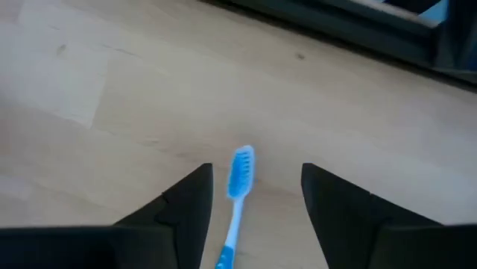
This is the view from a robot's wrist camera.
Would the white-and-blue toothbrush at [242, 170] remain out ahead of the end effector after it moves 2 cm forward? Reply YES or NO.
YES.

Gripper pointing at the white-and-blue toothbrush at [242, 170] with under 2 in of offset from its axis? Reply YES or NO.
YES.

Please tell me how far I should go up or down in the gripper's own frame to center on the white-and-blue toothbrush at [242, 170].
Down: 2.1 cm.

